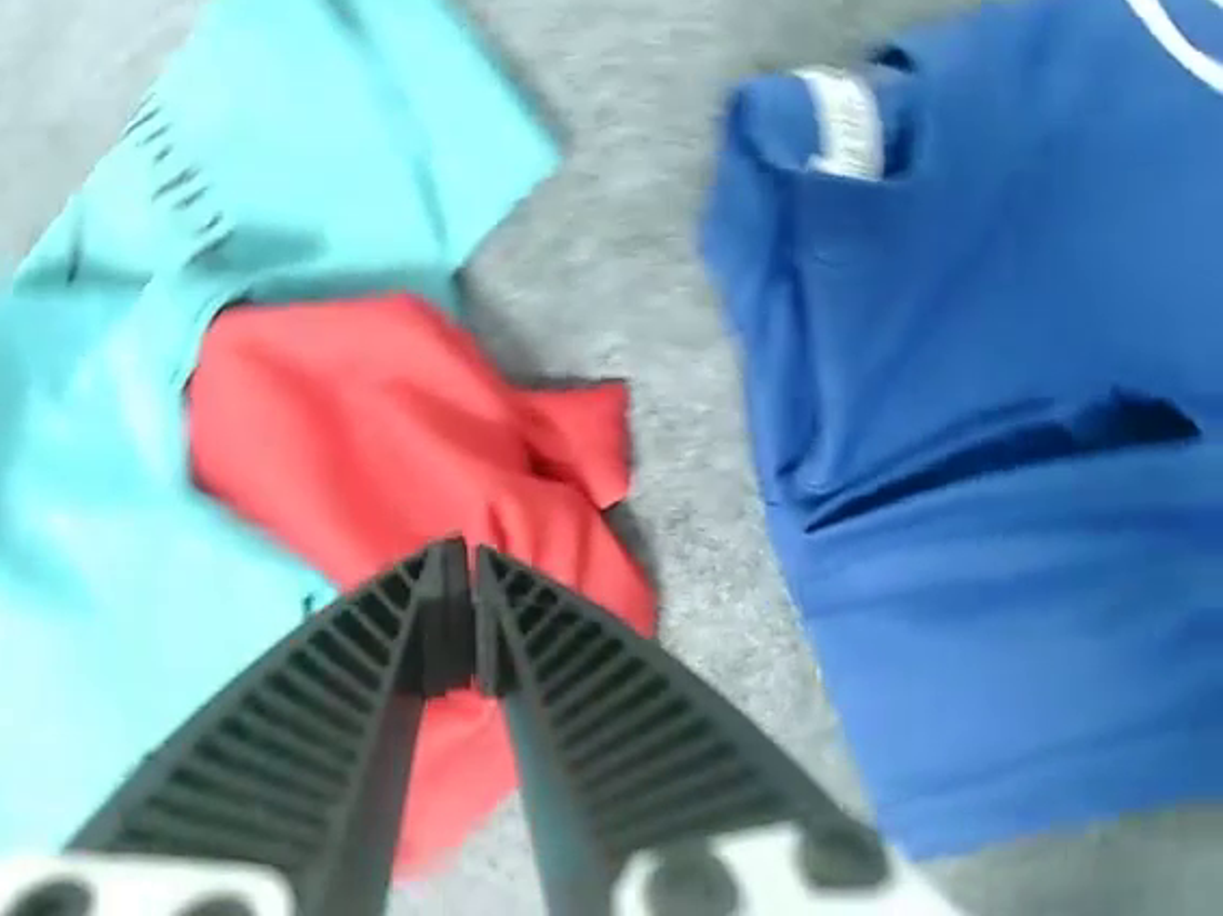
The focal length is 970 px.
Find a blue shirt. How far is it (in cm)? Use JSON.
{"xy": [960, 236], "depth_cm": 24.5}
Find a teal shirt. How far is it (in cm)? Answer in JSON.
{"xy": [48, 597], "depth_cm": 24.5}
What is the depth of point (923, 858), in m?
0.26
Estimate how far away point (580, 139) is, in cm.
28.4
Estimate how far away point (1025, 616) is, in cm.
25.7
